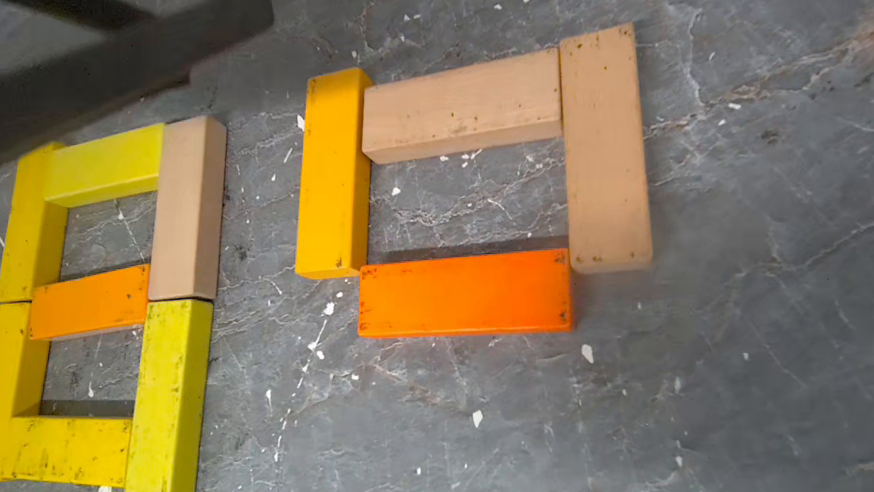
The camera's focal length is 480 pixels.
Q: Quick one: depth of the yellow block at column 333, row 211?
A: 21.6 cm from the camera.
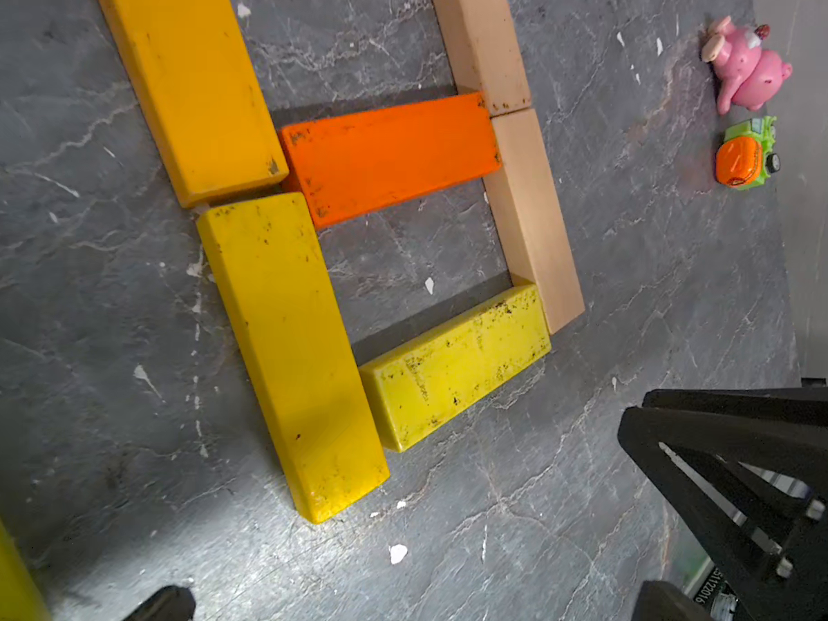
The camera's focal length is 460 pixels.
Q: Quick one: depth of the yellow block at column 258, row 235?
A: 13.0 cm from the camera.
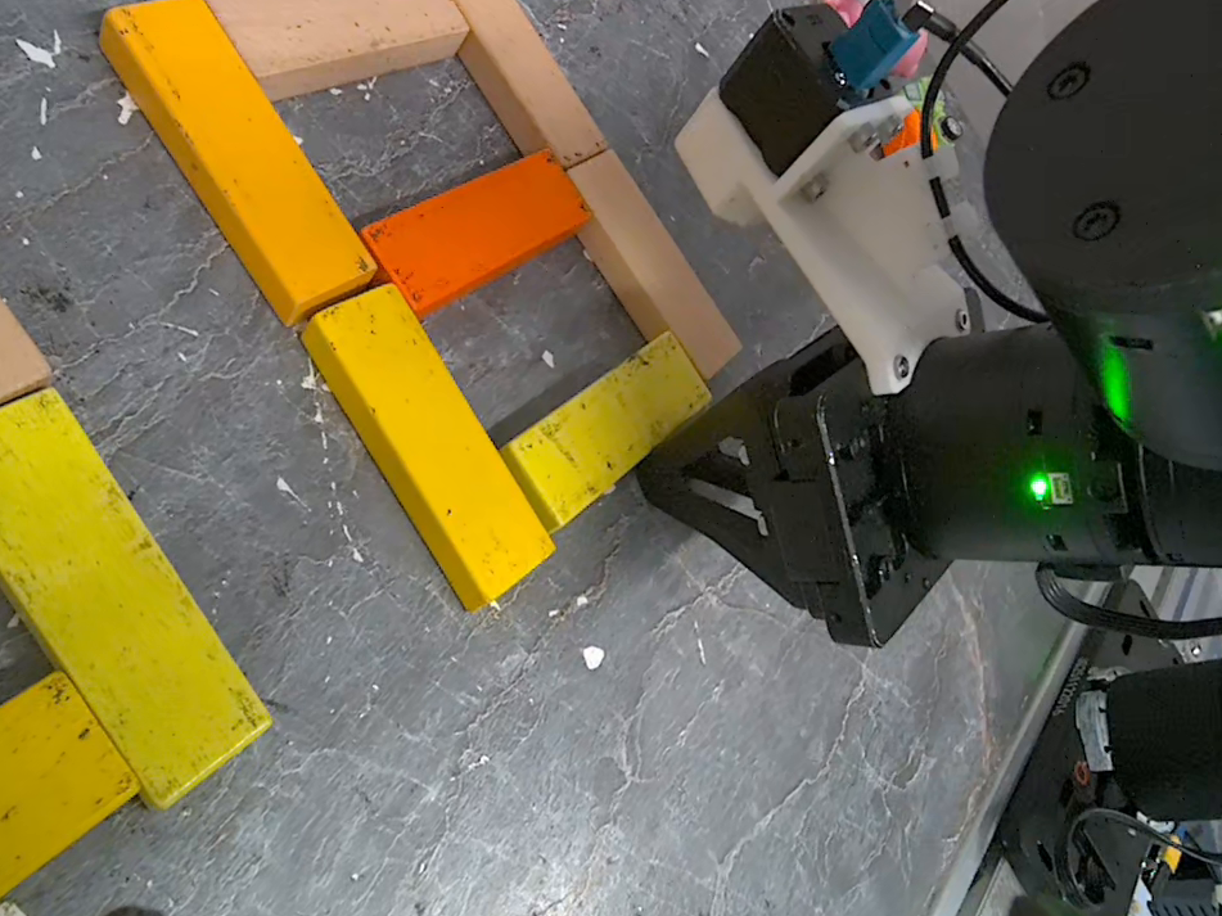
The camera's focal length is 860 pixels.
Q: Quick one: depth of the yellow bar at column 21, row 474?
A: 18.8 cm from the camera.
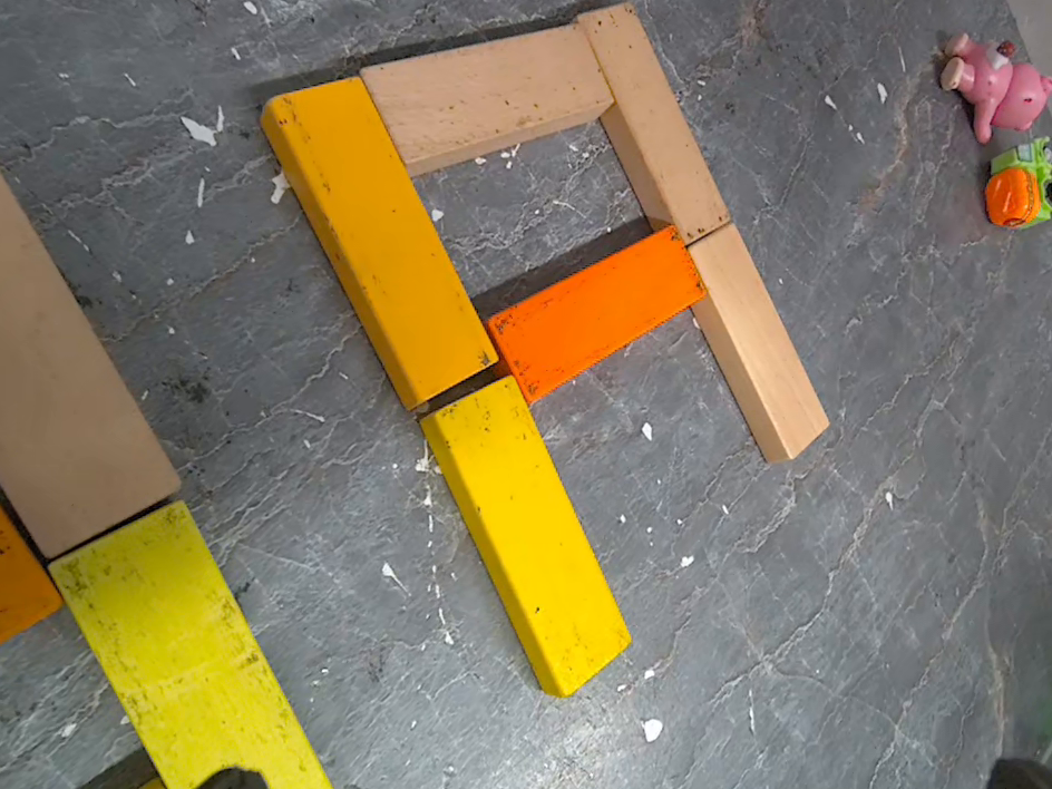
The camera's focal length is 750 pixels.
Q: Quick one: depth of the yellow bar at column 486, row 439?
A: 22.6 cm from the camera.
